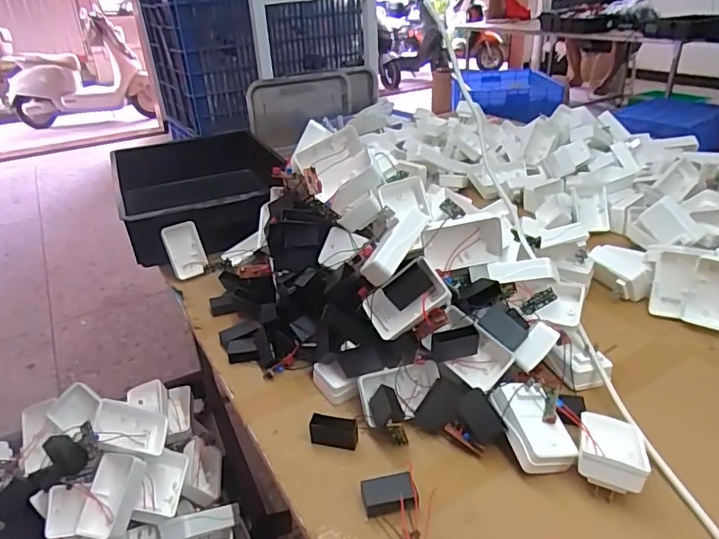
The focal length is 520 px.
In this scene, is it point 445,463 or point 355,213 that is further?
point 355,213

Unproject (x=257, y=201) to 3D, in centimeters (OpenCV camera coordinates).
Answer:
(-17.8, -11.9, 89.9)

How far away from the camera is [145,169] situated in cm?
127.4

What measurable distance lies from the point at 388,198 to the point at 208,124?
1105 millimetres

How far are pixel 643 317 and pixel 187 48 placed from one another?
133.4 cm

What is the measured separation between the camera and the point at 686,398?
0.586 metres

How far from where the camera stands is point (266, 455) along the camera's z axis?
542 millimetres

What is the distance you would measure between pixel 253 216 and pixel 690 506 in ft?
2.367

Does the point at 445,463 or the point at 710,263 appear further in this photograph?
the point at 710,263

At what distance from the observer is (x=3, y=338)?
6.634ft

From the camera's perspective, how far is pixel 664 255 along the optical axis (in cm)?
70.5

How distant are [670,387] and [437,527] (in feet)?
1.102

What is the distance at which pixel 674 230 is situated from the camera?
2.753 feet

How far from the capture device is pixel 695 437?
0.540m

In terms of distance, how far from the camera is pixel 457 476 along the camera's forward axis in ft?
1.674

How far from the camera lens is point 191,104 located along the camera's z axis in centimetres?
153.2

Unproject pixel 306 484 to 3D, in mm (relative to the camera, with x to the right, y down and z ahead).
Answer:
(-52, 211, 506)

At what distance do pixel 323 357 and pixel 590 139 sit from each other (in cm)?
81.2

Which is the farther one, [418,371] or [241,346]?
[241,346]

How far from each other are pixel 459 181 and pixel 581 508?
78.1 centimetres

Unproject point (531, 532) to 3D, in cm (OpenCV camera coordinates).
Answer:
(15.0, 23.1, 45.9)

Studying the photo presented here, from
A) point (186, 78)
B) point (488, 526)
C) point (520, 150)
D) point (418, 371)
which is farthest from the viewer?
point (186, 78)

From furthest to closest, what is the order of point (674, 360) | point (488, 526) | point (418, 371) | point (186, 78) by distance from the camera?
1. point (186, 78)
2. point (674, 360)
3. point (418, 371)
4. point (488, 526)
